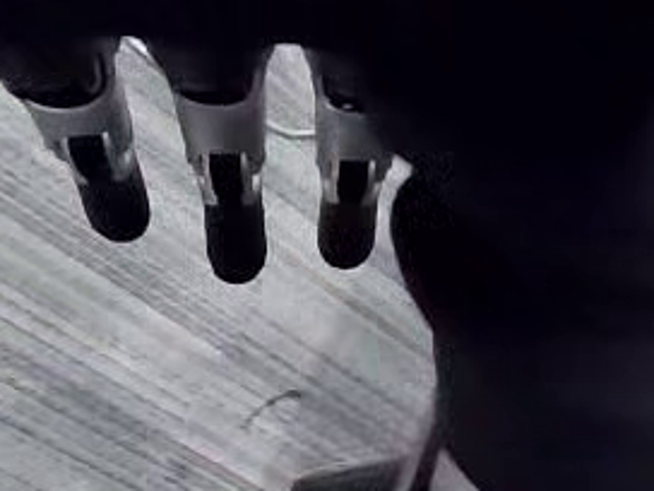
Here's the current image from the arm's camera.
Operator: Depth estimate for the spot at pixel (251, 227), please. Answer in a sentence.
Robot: That's 195 mm.
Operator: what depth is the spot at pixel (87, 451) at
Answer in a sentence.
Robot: It's 576 mm away.
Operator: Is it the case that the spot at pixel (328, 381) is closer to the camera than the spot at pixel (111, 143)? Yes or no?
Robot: no
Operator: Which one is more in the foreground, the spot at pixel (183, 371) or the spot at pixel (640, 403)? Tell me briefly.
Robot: Going with the spot at pixel (640, 403).
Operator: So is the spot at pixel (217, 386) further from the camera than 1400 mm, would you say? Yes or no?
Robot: no
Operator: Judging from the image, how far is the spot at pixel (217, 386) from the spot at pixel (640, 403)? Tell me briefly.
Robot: approx 583 mm
